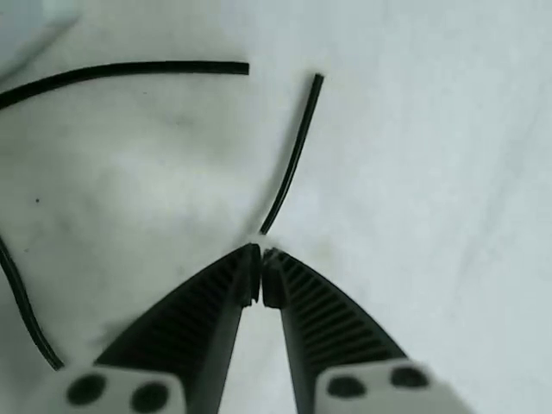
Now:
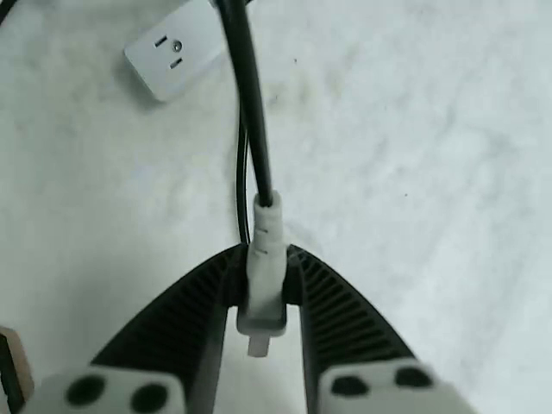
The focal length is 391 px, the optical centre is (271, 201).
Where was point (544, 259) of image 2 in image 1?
hidden
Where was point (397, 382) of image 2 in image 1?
on the gripper
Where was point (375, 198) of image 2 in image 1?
hidden
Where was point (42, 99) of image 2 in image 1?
out of view
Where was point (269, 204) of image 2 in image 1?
moved
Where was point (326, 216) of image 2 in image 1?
hidden
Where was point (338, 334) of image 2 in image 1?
on the gripper
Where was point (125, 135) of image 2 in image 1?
out of view
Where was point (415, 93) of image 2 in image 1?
[203, 213]
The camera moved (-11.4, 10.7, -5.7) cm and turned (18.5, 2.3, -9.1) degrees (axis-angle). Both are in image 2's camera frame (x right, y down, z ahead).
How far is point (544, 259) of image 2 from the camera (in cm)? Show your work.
In image 1: hidden, so can't triangulate
Depth ≈ 21.6 cm
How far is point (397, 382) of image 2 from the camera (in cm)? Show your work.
In image 1: it moves with the camera, so can't triangulate
Depth ≈ 7.5 cm
